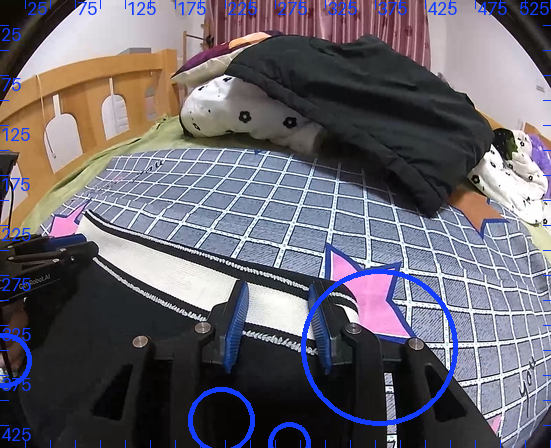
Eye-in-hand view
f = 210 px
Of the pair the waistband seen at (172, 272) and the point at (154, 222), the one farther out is the point at (154, 222).
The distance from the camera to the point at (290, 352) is 9.3 cm.
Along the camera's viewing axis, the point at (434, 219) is 25.2 cm out.
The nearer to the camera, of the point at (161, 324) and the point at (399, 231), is the point at (161, 324).
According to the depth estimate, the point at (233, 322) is 8.3 cm from the camera.
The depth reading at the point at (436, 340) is 12.7 cm.
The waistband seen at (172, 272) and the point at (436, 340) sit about 21.8 cm from each other.
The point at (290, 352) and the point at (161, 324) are 7.9 cm apart.
